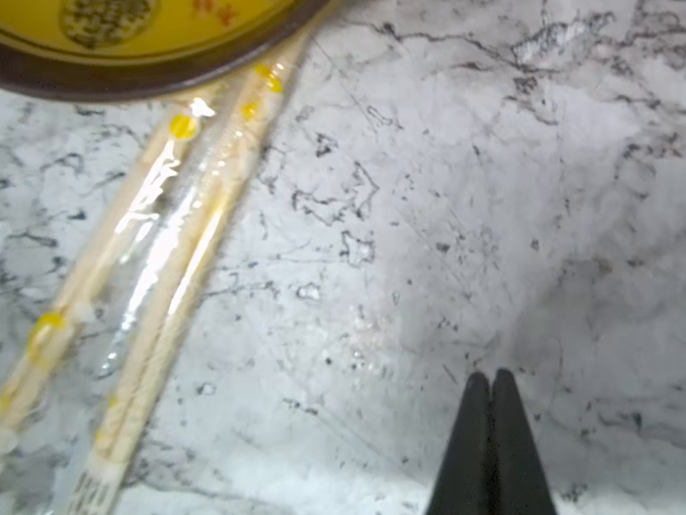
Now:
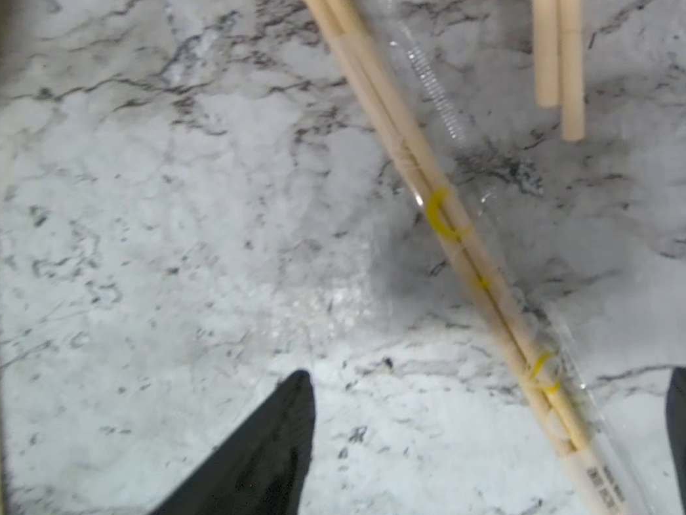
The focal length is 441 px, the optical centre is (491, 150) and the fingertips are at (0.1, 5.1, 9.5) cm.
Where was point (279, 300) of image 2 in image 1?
[544, 313]
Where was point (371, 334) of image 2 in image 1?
[630, 382]
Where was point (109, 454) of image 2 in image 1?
[281, 432]
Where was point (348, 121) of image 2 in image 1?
[684, 152]
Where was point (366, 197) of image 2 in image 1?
[676, 233]
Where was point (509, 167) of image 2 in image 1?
out of view
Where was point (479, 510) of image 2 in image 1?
out of view
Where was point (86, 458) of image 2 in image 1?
[252, 430]
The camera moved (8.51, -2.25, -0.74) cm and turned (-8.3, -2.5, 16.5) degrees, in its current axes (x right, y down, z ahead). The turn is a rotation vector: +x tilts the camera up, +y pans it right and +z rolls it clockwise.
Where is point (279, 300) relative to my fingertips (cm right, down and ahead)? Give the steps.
Match in image 1: (544, 313)
Lens distortion: small
Corrected for the turn = (544, 313) rotated by (8.3, 2.5, -16.5) degrees = (595, 222)
Shift in x = 595 − 279 = 316 px
Pixels from centre = 595 − 491 = 104 px
Depth = (focal length × move right − pixels from centre × move ahead) / shift = (441 × 8.51 − 104 × (-0.74)) / 316 = (3752.91 − (-76.96)) / 316 = 3829.87 / 316 = 12.1 cm
Right of the camera ≈ -5.8 cm
Down from the camera ≈ 3.9 cm
From the fingertips = (right, down, depth) − fingertips = (-5.8, 3.9, 12.1) − (0.1, 5.1, 9.5) = (-5.9, -1.2, 2.6) cm
Between the fingers? no
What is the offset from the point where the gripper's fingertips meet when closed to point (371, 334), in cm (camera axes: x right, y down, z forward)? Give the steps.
Match in image 1: (630, 382)
Lens distortion: small
Corrected for the turn = (630, 382) rotated by (8.3, 2.5, -16.5) degrees = (692, 261)
Shift in x = 692 − 371 = 321 px
Pixels from centre = 692 − 491 = 201 px
Depth = (focal length × move right − pixels from centre × move ahead) / shift = (441 × 8.51 − 201 × (-0.74)) / 321 = (3752.91 − (-148.74)) / 321 = 3901.65 / 321 = 12.2 cm
Right of the camera ≈ -3.3 cm
Down from the camera ≈ 4.7 cm
From the fingertips = (right, down, depth) − fingertips = (-3.3, 4.7, 12.2) − (0.1, 5.1, 9.5) = (-3.4, -0.4, 2.7) cm
Between the fingers? no
